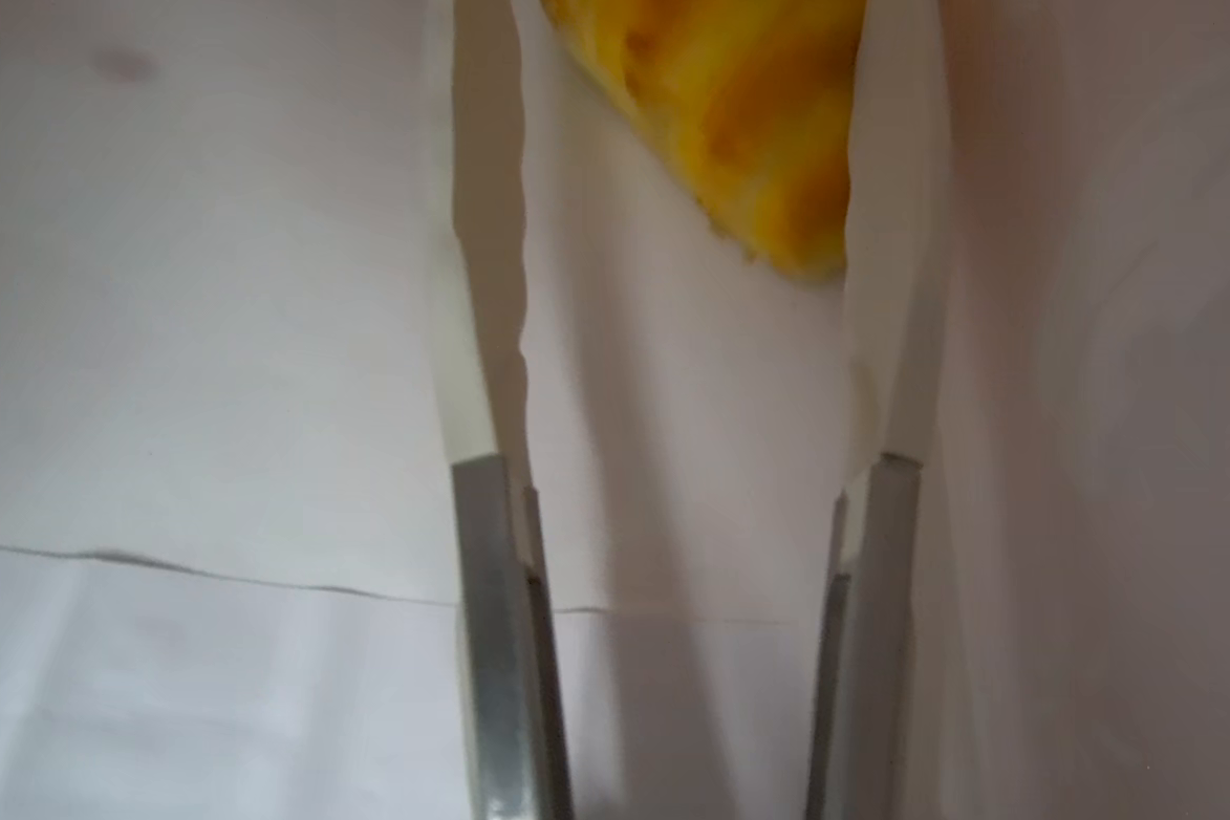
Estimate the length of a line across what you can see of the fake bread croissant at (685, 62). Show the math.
True size ≈ 6.3 cm
Opposite edges: (566, 44), (851, 87)
Size in pixels = sqrt((851 - 566)^2 + (87 - 44)^2) = 288 px
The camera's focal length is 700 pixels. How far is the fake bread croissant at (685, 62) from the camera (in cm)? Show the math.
Distance from the camera = focal length * true size / size in pixels = 700 * 6.3 / 288 = 15.3 cm
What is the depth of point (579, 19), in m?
0.15
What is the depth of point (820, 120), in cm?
14.3
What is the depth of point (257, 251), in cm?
16.2
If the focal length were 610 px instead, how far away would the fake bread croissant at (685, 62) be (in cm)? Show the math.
Distance from the camera = focal length * true size / size in pixels = 610 * 6.3 / 288 = 13.3 cm
